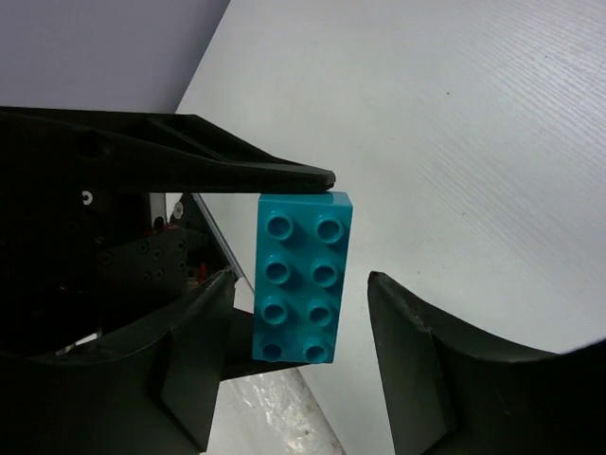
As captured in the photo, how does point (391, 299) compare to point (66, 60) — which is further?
point (66, 60)

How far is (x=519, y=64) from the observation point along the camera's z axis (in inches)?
12.13

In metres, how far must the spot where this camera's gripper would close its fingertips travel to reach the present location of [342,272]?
0.023

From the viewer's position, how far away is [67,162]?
109mm

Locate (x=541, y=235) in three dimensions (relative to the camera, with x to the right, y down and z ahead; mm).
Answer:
(189, 7, 289)

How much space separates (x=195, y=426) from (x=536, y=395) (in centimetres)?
8.5

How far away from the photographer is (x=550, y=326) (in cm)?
28.1

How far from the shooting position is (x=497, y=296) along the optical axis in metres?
0.307

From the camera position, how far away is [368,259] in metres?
0.390

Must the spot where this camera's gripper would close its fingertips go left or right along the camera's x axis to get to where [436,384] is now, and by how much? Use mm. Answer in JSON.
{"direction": "right", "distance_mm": 26}

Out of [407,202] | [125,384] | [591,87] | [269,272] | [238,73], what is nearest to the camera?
[125,384]

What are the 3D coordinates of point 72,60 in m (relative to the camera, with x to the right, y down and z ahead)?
(-0.350, -0.255, 0.567)

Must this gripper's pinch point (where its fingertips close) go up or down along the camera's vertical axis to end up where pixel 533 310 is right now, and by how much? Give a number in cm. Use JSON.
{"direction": "down", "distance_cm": 4.5}

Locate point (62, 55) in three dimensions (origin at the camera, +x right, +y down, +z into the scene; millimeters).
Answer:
(-358, -257, 557)

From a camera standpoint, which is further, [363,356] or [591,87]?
[363,356]

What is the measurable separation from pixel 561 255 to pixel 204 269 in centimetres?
44.8

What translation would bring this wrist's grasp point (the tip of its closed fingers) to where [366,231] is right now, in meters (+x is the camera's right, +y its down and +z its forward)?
(0.071, -0.015, 0.245)

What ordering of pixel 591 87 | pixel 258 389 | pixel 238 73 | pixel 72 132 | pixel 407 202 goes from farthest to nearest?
pixel 238 73
pixel 258 389
pixel 407 202
pixel 591 87
pixel 72 132

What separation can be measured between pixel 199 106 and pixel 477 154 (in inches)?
18.32

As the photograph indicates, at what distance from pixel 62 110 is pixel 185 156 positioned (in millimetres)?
46

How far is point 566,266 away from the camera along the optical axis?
27.7 centimetres

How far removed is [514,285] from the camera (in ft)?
0.980

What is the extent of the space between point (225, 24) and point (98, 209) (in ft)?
1.798

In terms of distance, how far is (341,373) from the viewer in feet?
1.322

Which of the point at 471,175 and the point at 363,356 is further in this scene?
the point at 363,356

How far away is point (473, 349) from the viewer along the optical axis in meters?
0.070

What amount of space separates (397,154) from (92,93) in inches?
20.70
